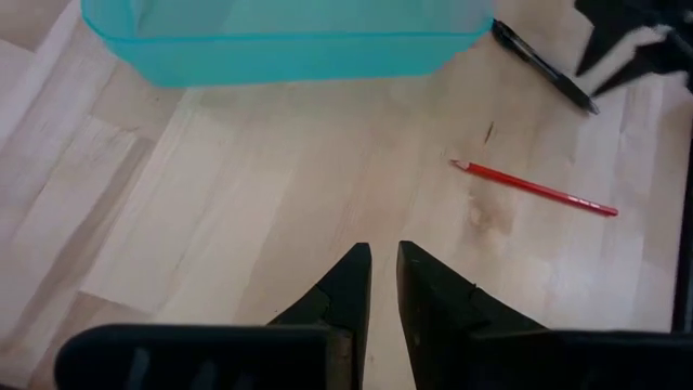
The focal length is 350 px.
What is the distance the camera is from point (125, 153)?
0.24 m

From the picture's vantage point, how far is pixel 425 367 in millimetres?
83

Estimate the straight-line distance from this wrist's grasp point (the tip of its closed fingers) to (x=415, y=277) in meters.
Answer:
0.02

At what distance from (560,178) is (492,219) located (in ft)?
0.28

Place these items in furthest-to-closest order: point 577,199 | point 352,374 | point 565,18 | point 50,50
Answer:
point 565,18
point 577,199
point 50,50
point 352,374

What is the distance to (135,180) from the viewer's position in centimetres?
24.0

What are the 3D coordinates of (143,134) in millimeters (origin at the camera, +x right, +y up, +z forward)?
(-146, 45, 246)

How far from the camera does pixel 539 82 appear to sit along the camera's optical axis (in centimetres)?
34.0

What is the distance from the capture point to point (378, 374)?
0.26m

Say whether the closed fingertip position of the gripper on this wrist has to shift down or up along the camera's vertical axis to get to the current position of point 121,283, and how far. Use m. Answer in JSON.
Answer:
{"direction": "down", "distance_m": 0.037}

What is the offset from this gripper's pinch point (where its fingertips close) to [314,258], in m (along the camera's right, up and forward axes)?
(-0.036, -0.025, 0.150)

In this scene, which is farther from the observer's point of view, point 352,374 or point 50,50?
point 50,50

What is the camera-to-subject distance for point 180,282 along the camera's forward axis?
23.7cm

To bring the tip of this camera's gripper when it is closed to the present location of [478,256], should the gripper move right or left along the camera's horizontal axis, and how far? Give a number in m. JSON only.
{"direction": "right", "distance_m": 0.097}

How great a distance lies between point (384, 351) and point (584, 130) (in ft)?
0.94

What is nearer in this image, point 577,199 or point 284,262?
point 284,262

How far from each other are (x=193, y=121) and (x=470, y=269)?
24.5 centimetres

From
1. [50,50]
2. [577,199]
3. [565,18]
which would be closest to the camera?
[50,50]

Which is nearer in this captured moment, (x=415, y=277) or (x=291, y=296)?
(x=415, y=277)

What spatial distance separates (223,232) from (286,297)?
0.211ft

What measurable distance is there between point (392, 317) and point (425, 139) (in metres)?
0.15

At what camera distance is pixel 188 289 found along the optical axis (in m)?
0.24

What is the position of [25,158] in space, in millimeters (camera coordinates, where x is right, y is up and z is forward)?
(-213, 26, 228)

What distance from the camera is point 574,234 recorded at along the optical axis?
0.32m

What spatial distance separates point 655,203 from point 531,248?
0.527 ft

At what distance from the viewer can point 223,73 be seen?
0.24 m

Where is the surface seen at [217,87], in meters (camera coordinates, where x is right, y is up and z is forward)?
(-0.100, 0.084, 0.262)
